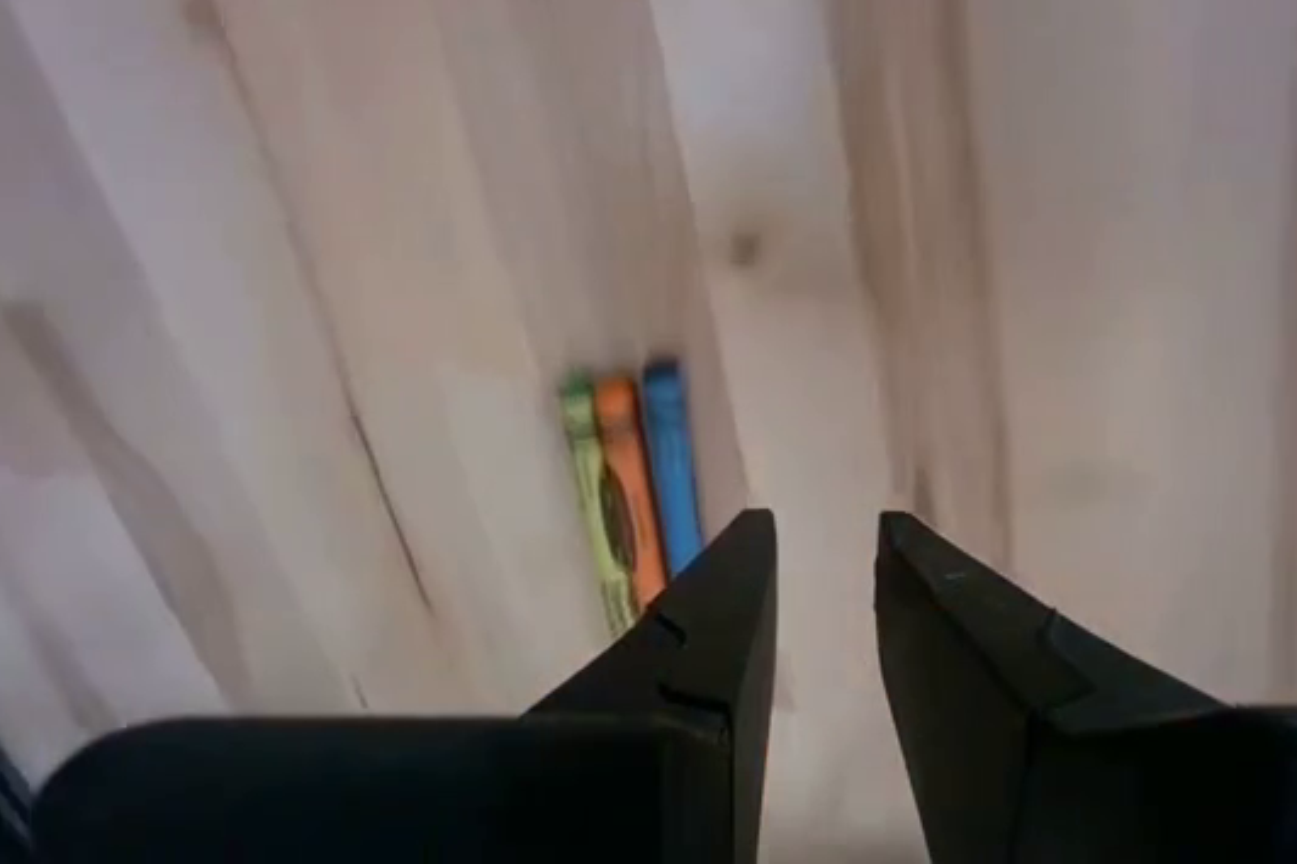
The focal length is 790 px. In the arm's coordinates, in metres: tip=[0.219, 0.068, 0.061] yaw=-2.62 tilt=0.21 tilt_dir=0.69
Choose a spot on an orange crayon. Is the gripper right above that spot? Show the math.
Orange crayon: pixel (626, 495)
Going straight down, the gripper lands at: (875, 388)
Error right in the picture ≈ -0.056 m
Error up in the picture ≈ -0.027 m
Picture right, in the arm's axes = (cos(yaw), sin(yaw)) = (cos(-2.62), sin(-2.62)) = (-0.867, -0.498)
Picture up, in the arm's axes = (-sin(yaw), cos(yaw)) = (0.498, -0.867)
Move = error right × picture right + error up × picture up = -0.056 × (-0.867, -0.498) + (-0.027) × (0.498, -0.867) = (0.035, 0.051) m
Goal = tip + move = (0.219, 0.068) + (0.035, 0.051) = (0.254, 0.119) m
Distance to move = √(0.035² + 0.051²) = 0.062 m
Lined up (within 0.02 m)? 0.062 ≥ 0.02, so no
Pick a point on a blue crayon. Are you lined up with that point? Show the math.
Blue crayon: pixel (667, 439)
Going straight down, the gripper lands at: (875, 388)
Error right in the picture ≈ -0.045 m
Error up in the picture ≈ -0.012 m
Picture right, in the arm's axes = (cos(yaw), sin(yaw)) = (cos(-2.62), sin(-2.62)) = (-0.867, -0.498)
Picture up, in the arm's axes = (-sin(yaw), cos(yaw)) = (0.498, -0.867)
Move = error right × picture right + error up × picture up = -0.045 × (-0.867, -0.498) + (-0.012) × (0.498, -0.867) = (0.033, 0.033) m
Goal = tip + move = (0.219, 0.068) + (0.033, 0.033) = (0.252, 0.101) m
Distance to move = √(0.033² + 0.033²) = 0.047 m
Lined up (within 0.02 m)? 0.047 ≥ 0.02, so no
